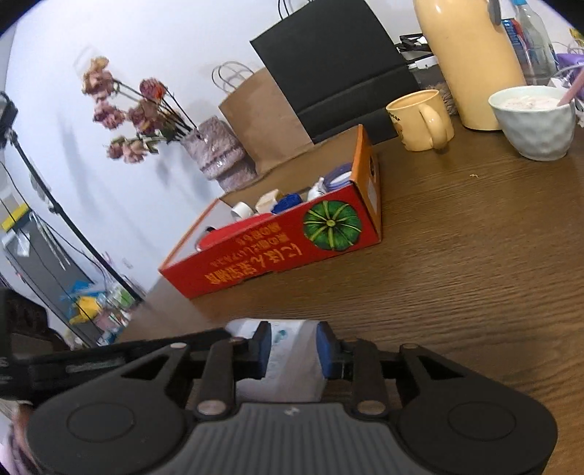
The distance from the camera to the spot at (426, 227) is 239 mm.
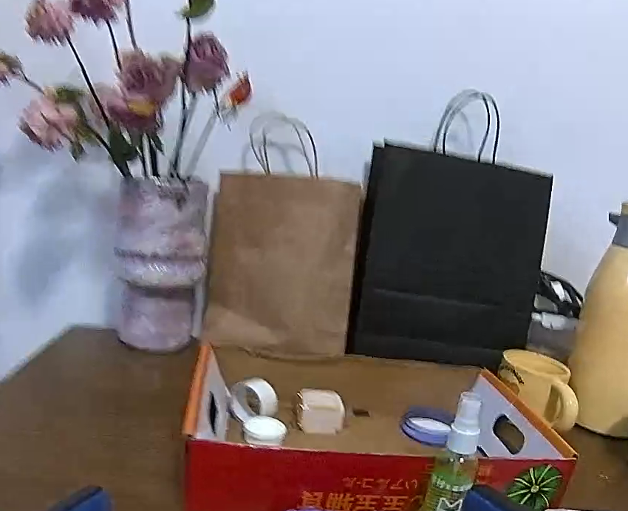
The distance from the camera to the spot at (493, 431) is 557 mm.
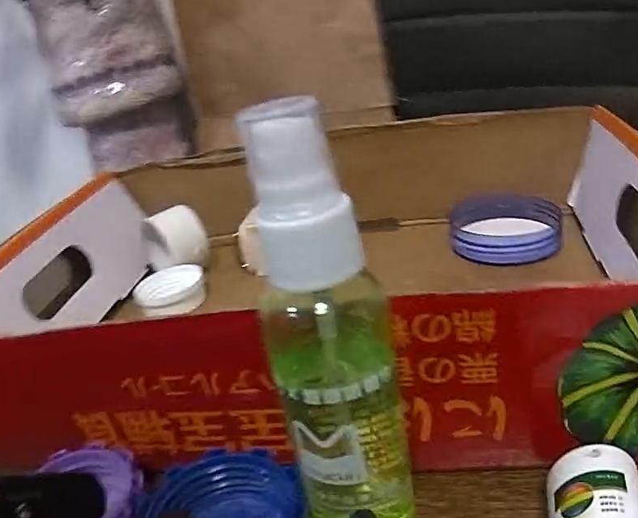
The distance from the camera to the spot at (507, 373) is 174 mm.
